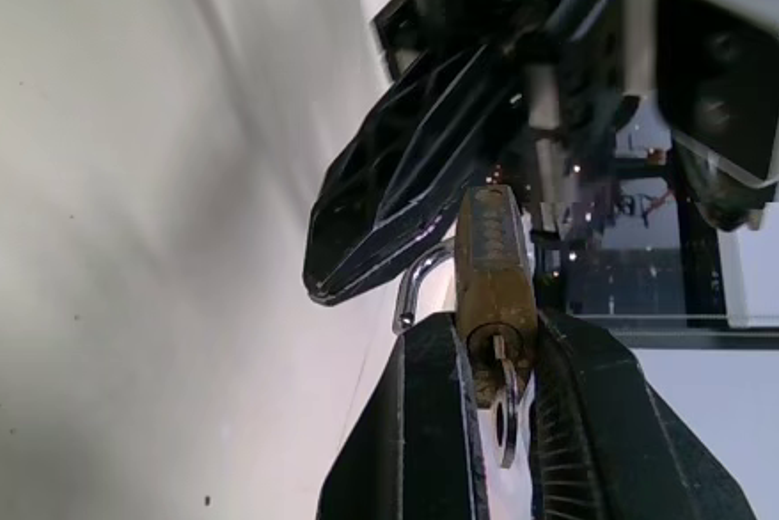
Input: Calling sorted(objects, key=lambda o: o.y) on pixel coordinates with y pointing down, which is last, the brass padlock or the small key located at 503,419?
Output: the small key
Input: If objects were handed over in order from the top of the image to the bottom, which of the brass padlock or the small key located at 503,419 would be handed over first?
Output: the brass padlock
